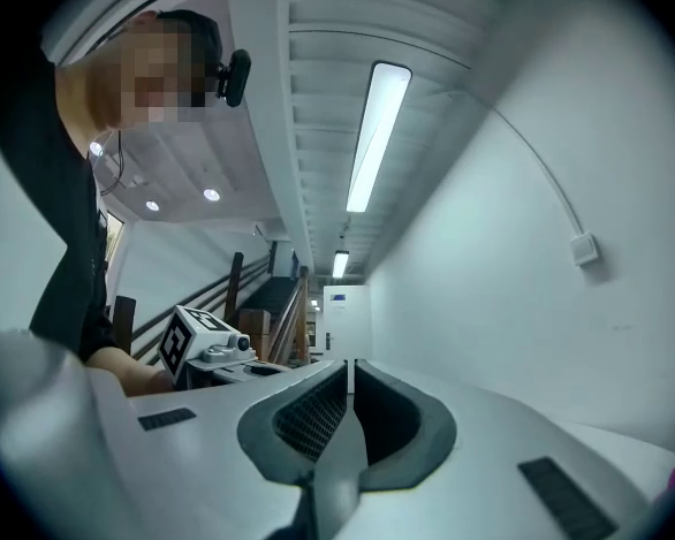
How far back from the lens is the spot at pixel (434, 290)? About 1180 mm.
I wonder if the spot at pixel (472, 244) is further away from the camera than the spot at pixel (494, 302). Yes.
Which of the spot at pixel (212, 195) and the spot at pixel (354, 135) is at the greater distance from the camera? The spot at pixel (212, 195).
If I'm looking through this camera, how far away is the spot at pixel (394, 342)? About 1901 mm.
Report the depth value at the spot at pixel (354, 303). About 3092 mm.
